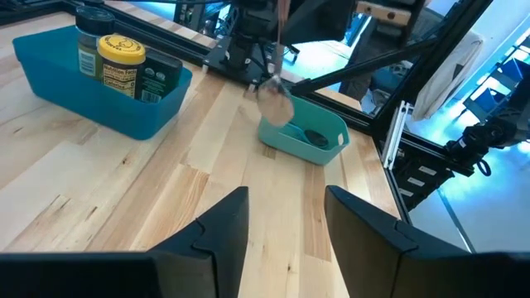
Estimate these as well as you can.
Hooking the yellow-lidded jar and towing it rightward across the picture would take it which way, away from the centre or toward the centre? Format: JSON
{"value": "toward the centre"}

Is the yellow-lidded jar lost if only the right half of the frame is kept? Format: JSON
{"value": "yes"}

